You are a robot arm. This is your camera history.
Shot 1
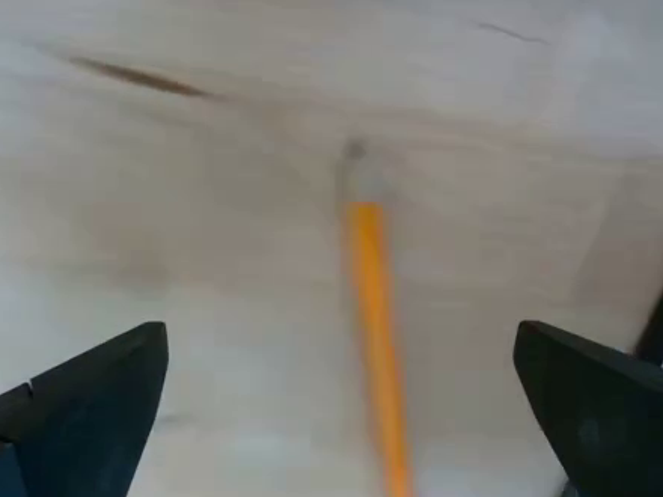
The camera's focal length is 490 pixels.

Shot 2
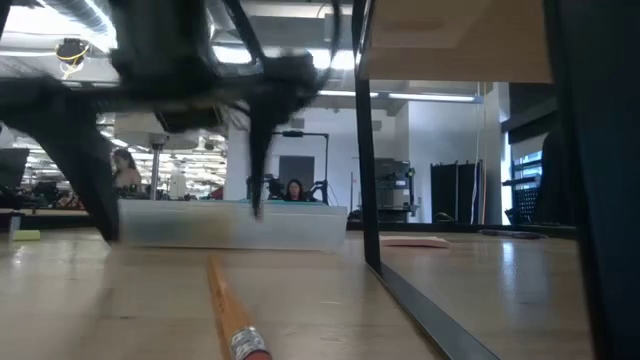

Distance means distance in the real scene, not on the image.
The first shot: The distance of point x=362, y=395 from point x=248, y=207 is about 2.6 inches.
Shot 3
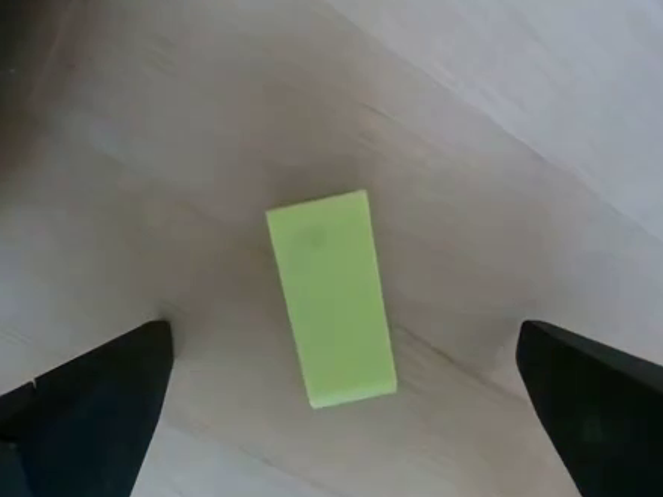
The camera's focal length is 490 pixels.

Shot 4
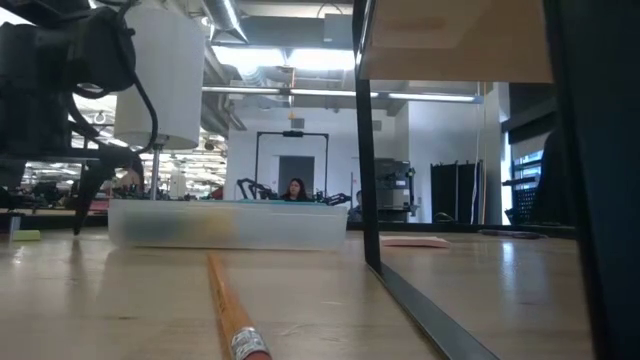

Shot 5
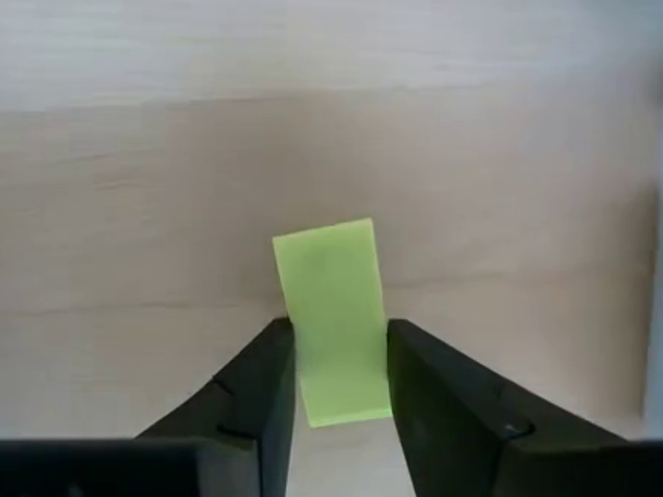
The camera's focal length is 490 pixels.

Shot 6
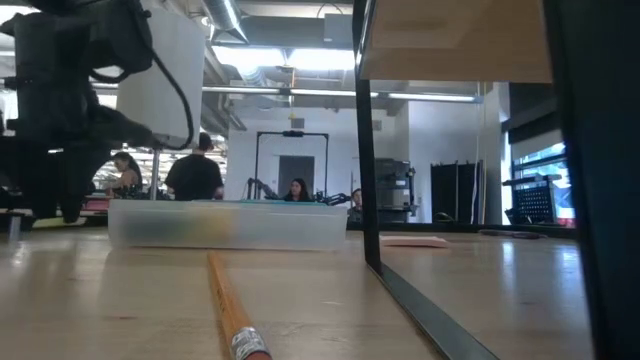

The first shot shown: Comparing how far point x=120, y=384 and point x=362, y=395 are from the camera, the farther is point x=362, y=395.
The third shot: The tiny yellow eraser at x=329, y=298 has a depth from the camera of 4.2 inches.
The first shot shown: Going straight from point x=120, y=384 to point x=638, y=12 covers 5.5 inches.
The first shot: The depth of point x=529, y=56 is 4.6 inches.
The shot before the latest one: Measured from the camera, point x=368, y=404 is 4.4 inches away.
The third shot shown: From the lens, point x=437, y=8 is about 3.8 inches away.
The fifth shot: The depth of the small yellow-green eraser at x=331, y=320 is 4.2 inches.
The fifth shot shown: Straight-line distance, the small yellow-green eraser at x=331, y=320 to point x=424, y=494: 1.5 inches.
